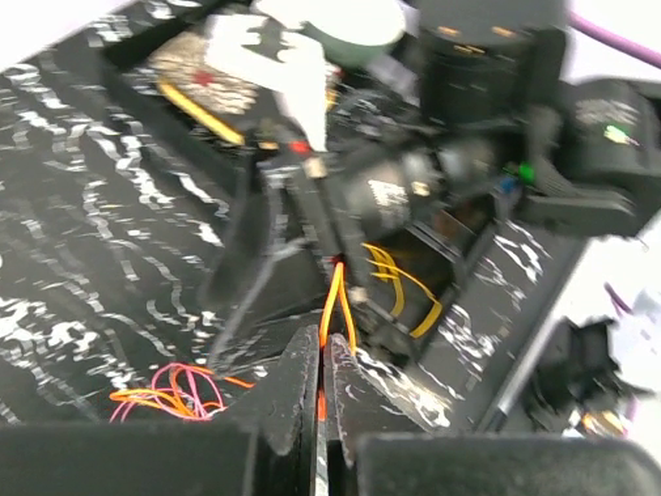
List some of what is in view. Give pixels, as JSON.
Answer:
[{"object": "orange cable", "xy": [327, 309]}]

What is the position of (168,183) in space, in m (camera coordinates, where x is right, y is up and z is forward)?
(-0.200, 0.079, 0.635)

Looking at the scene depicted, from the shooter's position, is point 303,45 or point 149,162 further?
point 149,162

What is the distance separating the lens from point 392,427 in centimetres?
8.1

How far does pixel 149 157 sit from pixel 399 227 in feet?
1.505

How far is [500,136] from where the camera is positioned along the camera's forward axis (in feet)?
0.899

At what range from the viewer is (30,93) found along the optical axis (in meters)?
0.650

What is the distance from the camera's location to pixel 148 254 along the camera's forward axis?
0.586 m

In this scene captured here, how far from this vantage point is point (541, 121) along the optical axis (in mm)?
251

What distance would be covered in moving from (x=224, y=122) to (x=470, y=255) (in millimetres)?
354

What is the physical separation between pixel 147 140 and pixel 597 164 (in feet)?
1.813

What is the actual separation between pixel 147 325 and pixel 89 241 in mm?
121

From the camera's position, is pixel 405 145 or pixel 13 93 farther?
pixel 13 93

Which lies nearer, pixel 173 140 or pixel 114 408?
pixel 114 408

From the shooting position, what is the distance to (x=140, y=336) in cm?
54.1

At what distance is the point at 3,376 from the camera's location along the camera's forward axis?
492mm

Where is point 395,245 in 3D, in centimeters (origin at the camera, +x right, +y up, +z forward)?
(8.1, 0.3, 63.8)

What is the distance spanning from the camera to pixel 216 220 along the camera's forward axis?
0.627m
